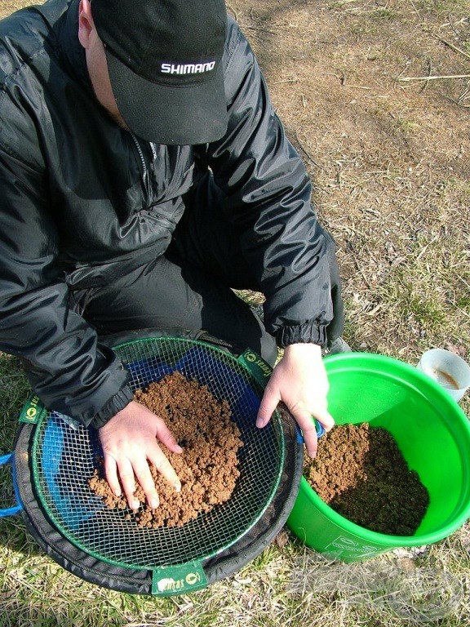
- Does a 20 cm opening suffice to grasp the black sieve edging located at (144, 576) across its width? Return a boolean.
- False
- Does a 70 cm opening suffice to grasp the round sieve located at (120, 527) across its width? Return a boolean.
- True
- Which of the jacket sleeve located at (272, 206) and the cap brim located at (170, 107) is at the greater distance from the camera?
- The jacket sleeve.
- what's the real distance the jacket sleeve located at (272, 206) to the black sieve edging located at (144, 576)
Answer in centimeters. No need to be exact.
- Around 56 cm.
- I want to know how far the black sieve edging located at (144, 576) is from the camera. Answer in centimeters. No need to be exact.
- Around 110 cm.
